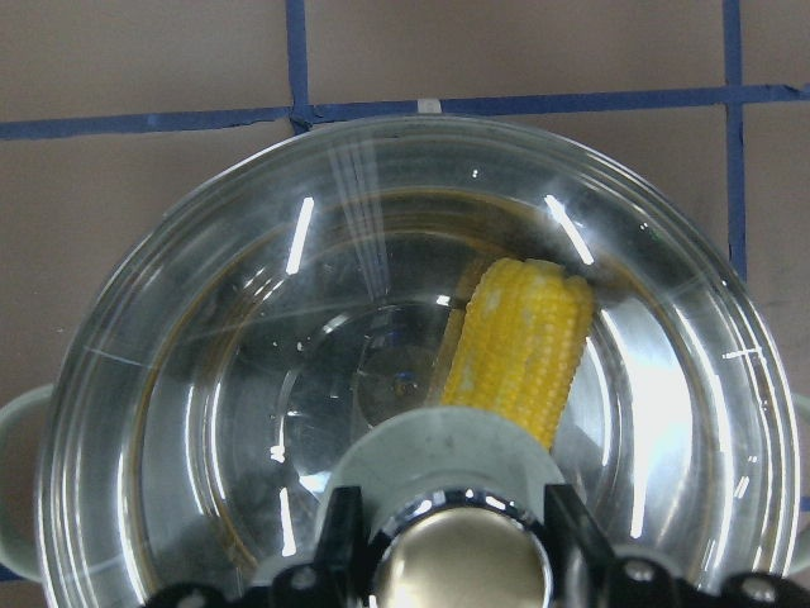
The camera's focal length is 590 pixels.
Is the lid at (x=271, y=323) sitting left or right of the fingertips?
Left, judging by the image.
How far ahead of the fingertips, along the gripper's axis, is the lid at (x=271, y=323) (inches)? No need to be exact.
Still 4 inches.
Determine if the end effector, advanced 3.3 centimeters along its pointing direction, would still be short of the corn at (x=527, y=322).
yep
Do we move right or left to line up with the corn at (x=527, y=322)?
Right.
